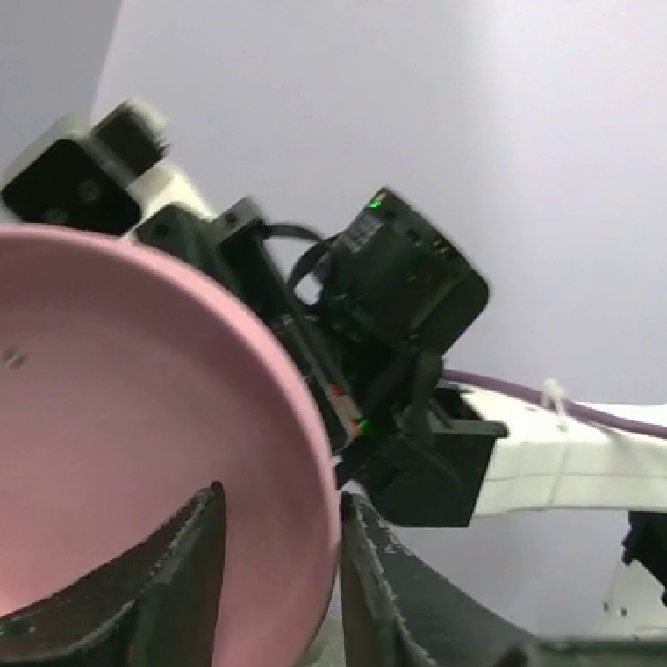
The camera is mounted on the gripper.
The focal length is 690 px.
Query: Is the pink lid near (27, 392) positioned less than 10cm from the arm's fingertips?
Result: Yep.
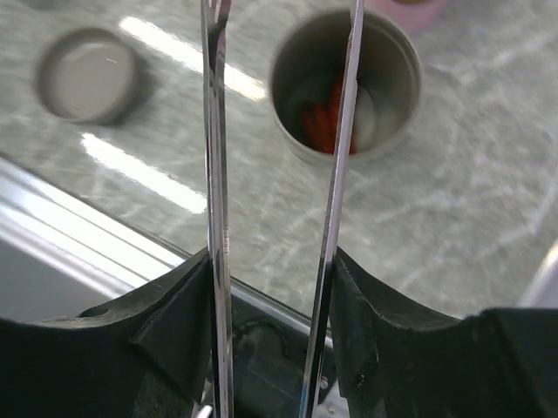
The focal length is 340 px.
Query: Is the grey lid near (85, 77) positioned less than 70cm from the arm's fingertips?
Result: Yep.
